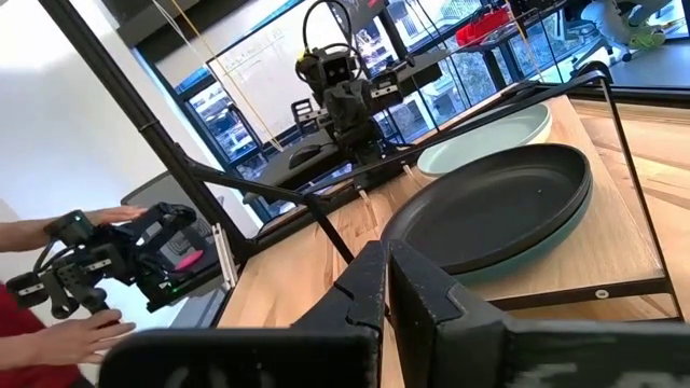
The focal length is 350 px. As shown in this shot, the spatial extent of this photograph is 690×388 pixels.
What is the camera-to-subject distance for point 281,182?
3.684ft

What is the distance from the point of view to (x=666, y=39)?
2867 millimetres

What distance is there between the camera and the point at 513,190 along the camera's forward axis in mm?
353

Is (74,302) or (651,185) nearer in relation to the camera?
(651,185)

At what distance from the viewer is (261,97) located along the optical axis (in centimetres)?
345.5

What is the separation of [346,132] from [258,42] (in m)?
3.038

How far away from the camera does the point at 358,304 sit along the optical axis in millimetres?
65

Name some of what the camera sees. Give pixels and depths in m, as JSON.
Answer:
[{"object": "controller", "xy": [97, 259], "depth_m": 0.756}, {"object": "black plate", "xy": [491, 205], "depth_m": 0.355}]

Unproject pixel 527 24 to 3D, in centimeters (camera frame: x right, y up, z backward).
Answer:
(108.4, 106.9, -218.0)

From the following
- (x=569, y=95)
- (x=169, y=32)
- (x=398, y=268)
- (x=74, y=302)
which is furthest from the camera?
(x=169, y=32)

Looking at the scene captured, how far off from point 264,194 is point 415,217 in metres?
0.467

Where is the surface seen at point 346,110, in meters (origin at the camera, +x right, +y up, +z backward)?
(-0.013, 0.136, -0.568)

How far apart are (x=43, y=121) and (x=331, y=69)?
2781 mm

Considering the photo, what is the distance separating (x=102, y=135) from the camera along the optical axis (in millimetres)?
2727

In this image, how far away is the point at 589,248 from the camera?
0.262 m

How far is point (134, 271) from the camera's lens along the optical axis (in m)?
0.796

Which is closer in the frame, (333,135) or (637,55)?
(333,135)

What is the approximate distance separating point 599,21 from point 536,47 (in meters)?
0.497
